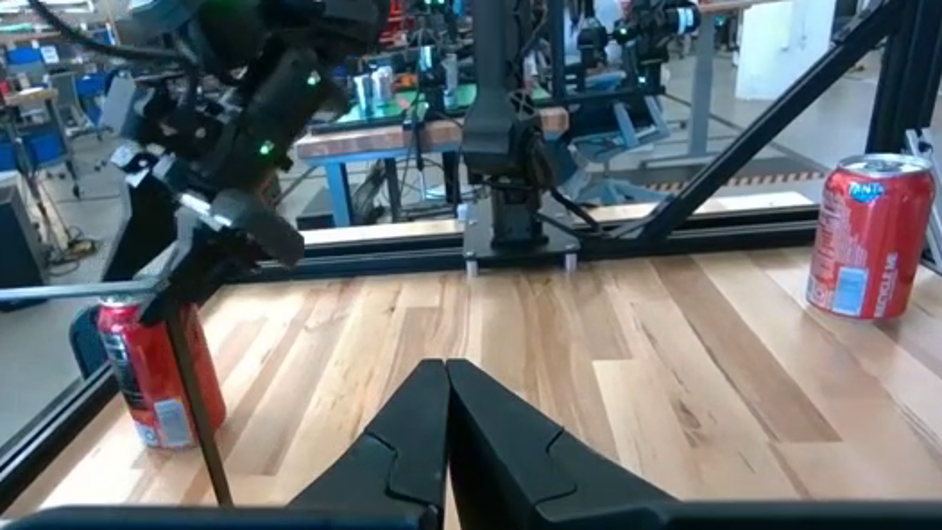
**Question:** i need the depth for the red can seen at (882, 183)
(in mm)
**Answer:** 417 millimetres

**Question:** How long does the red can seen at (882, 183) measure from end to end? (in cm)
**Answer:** 12.6 centimetres

